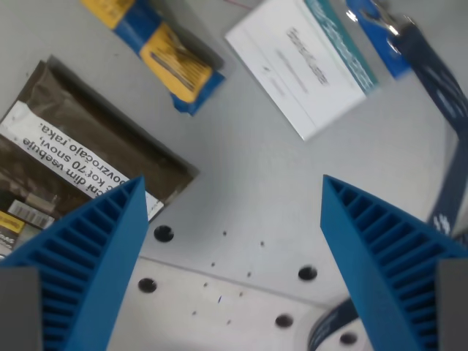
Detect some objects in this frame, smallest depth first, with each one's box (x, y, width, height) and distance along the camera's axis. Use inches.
blue yellow snack bar: [81, 0, 143, 115], 12.3 in
white business card: [226, 0, 151, 140], 13.1 in
blue plastic tag: [347, 0, 63, 78], 13.2 in
dark blue lanyard: [309, 21, 159, 330], 13.3 in
brown tobacco pouch: [0, 62, 193, 157], 14.1 in

